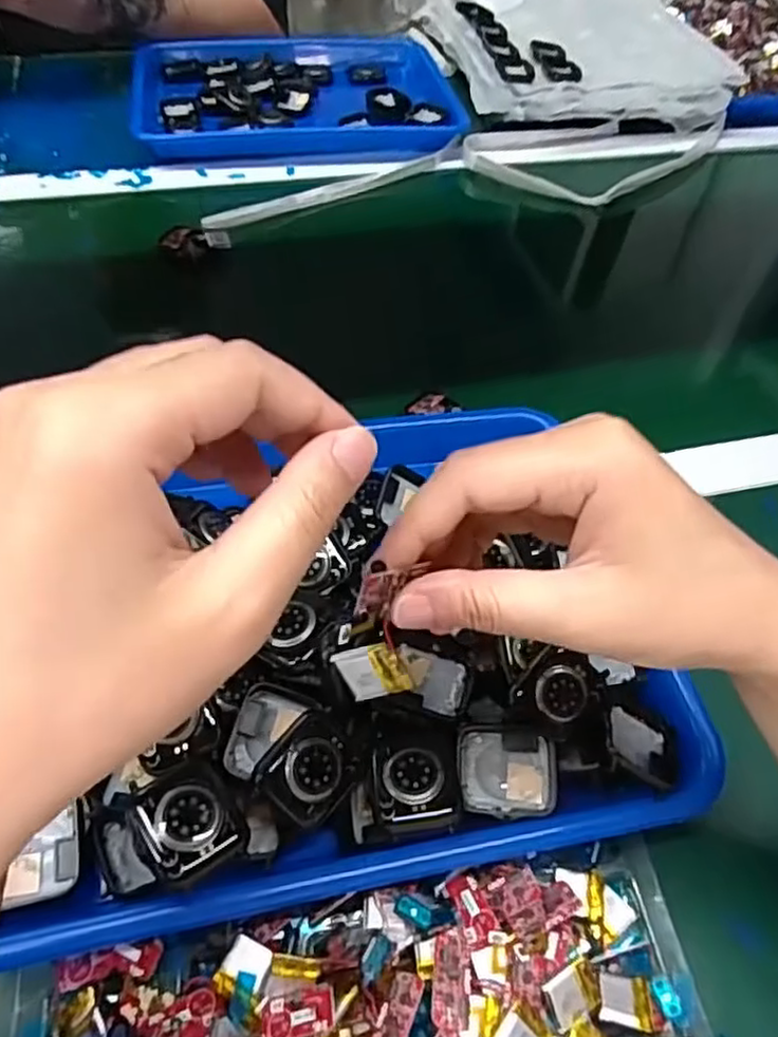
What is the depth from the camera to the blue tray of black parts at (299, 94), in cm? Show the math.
Edge pixels: (130, 105), (460, 98)
Physical size parallel to the image plane: about 34.5 cm
Apparent size = sqrt((460 - 130)^2 + (105 - 98)^2) = 330 px
Focal length: about 710 px
Depth = focal length * physical size / apparent size = 710 * 34.5 / 330 = 74.2 cm
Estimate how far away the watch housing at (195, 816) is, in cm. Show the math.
Edge pixels: (138, 855), (232, 794)
Physical size parallel to the image plane: about 4.3 cm
Apparent size = sqrt((232 - 138)^2 + (855 - 794)^2) = 112 px
Depth = focal length * physical size / apparent size = 710 * 4.3 / 112 = 27.3 cm
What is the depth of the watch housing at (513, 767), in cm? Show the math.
Edge pixels: (457, 773), (557, 773)
Physical size parallel to the image plane: about 4.3 cm
Apparent size = 557 - 457 = 100 px
Depth = focal length * physical size / apparent size = 710 * 4.3 / 100 = 30.5 cm
